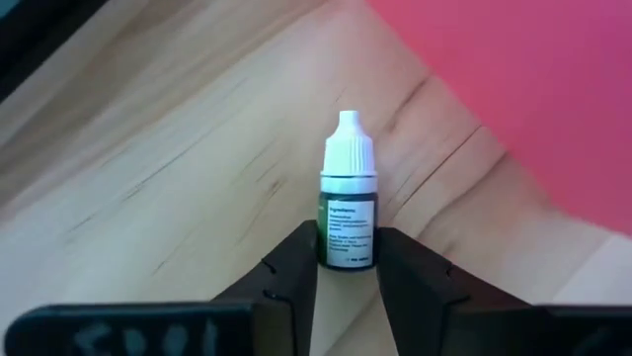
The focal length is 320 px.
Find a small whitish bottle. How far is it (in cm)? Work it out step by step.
Position in the image: (348, 207)
Edges: (348, 111), (348, 270)
Apparent size = 270 - 111 = 159 px
Real size ~ 4.8 cm
Depth = focal length * real size / apparent size = 320 * 4.8 / 159 = 9.7 cm
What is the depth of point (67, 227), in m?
0.100
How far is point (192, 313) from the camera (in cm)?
3.5
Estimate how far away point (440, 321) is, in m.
0.062
